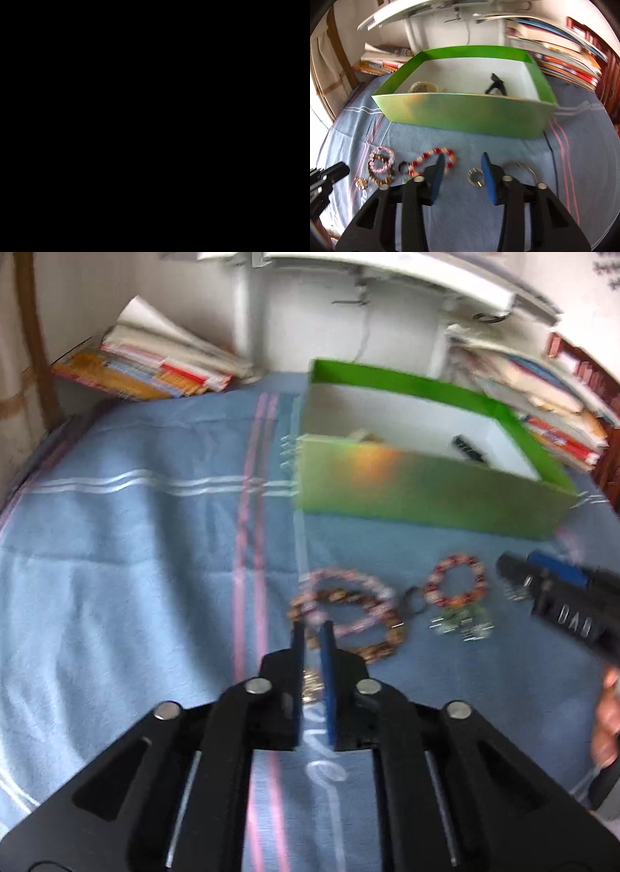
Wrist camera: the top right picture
> Where along the depth axis is the surface at (x=414, y=72), counting from the camera (millimetres)? Digits only.
267
> i need the depth for the surface at (x=520, y=41)
(Unit: millimetres) Digits only.
215
> When you look at this photo, can you tell me which of the two, the surface at (x=498, y=54) or the surface at (x=440, y=201), is positioned farther away from the camera that took it?
surface at (x=498, y=54)
> I want to know how far the surface at (x=498, y=55) is from the camera. (Unit: millimetres) Digits only.
247
> Compute the depth of the surface at (x=390, y=77) in camera coordinates. (Unit: millimetres) Digits only.
194
